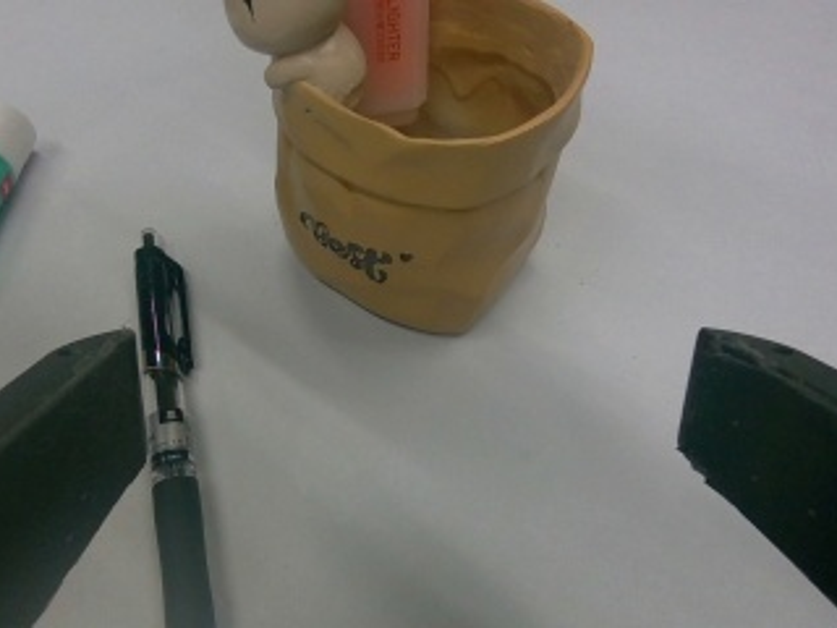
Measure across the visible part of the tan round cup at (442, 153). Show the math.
True span: about 7.1 cm
Endpoints: (276, 98), (547, 188)
Span in the image = sqrt((547 - 276)^2 + (188 - 98)^2) = 286 px
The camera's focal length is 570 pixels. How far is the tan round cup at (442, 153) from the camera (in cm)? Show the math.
Depth = focal length * true span / span in the image = 570 * 7.1 / 286 = 14.2 cm
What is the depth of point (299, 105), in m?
0.13
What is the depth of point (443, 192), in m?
0.13
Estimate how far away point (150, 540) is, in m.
0.15
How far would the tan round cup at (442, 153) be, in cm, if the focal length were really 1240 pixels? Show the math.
Depth = focal length * true span / span in the image = 1240 * 7.1 / 286 = 30.8 cm
